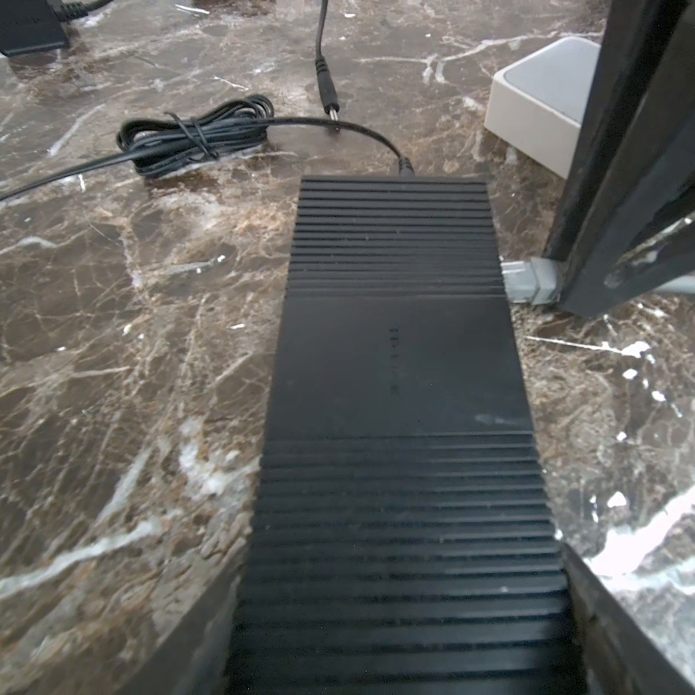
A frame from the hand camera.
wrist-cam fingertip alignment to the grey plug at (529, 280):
45 millimetres to the right, then 47 millimetres up
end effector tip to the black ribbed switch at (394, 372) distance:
45 millimetres
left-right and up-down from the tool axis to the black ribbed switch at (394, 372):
1 millimetre to the left, then 38 millimetres up
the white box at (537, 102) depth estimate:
175 millimetres
